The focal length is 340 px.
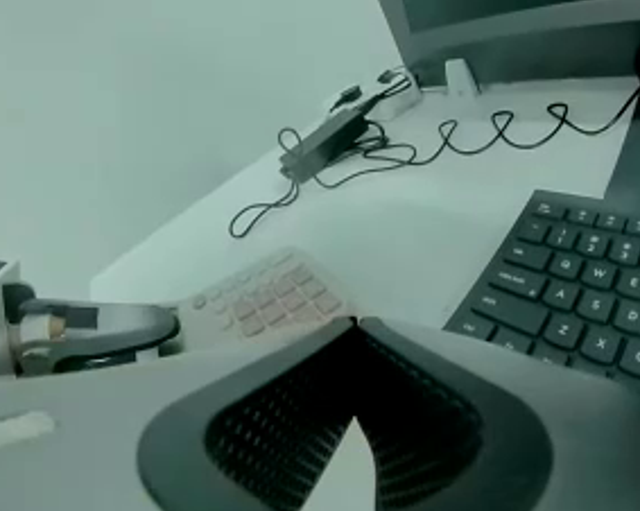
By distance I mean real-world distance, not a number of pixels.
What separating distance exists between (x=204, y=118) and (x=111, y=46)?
21.1 centimetres

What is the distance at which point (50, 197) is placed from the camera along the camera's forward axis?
21.87 inches

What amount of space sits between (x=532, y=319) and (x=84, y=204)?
2.300ft

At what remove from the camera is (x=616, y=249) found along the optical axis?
14.8 centimetres

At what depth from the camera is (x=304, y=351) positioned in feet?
0.318

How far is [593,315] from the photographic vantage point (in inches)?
5.44

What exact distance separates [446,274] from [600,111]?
22.8 centimetres

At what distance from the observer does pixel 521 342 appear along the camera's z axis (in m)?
0.154

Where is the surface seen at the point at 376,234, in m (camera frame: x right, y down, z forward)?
(0.048, -0.018, 0.294)

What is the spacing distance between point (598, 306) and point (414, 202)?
18.4 cm

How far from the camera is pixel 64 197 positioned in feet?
1.856

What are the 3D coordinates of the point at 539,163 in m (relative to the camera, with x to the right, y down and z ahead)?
(0.185, -0.070, 0.246)

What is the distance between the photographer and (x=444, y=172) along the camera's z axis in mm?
306

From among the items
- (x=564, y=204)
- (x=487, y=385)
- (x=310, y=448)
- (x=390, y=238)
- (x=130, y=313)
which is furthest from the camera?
(x=390, y=238)

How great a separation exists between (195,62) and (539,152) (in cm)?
57.4

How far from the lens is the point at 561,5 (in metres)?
0.136

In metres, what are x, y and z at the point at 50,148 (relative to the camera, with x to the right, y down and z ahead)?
(-0.483, -0.158, 0.517)

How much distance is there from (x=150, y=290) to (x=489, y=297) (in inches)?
15.03

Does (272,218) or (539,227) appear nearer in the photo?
(539,227)

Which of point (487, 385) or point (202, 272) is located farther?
point (202, 272)

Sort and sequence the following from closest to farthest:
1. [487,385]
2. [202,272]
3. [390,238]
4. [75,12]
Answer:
[487,385], [390,238], [202,272], [75,12]

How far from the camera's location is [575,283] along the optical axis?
153 millimetres

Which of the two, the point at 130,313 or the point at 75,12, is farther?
the point at 75,12
